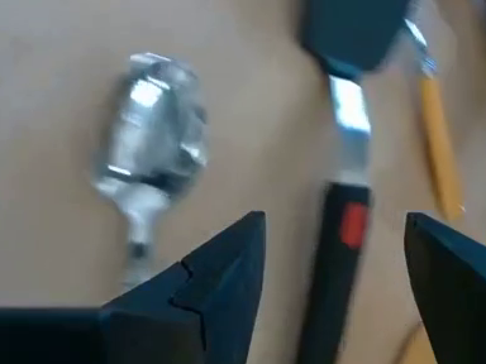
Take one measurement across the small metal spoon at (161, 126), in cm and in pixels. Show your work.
Physical size ≈ 7.7 cm
Endpoints: (127, 242), (181, 64)
Size in the image = √((181 - 127)² + (242 - 64)²) = 186 px
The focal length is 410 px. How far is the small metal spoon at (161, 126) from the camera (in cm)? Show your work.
Depth = focal length × physical size / size in the image = 410 × 7.7 / 186 = 17.0 cm
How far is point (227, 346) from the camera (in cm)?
7.2
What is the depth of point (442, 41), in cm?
26.3
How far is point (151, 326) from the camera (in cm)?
4.3
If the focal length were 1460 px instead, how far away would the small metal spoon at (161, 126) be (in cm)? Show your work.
Depth = focal length × physical size / size in the image = 1460 × 7.7 / 186 = 60.4 cm
